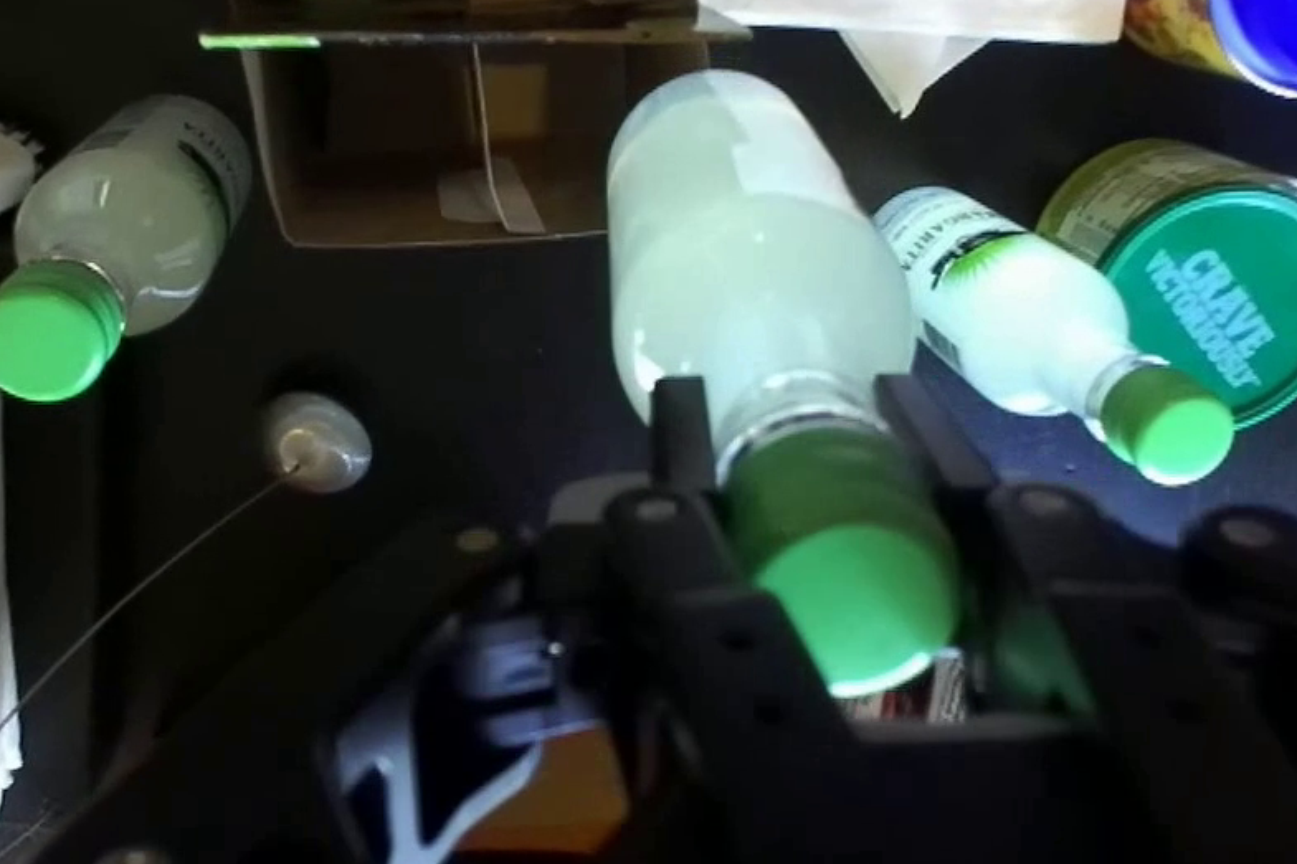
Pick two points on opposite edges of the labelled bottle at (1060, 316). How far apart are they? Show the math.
Physical size ≈ 4.8 cm
Endpoints: (1006, 410), (1091, 265)
Size in pixels = √((1091 − 1006)² + (410 − 265)²) = 168 px
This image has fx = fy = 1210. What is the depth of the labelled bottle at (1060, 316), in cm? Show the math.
Depth = focal length × physical size / size in pixels = 1210 × 4.8 / 168 = 34.6 cm
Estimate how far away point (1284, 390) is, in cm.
40.3
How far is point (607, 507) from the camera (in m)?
0.129
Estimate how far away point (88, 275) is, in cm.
25.8
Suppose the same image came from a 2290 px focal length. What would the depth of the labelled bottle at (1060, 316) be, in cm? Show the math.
Depth = focal length × physical size / size in pixels = 2290 × 4.8 / 168 = 65.4 cm
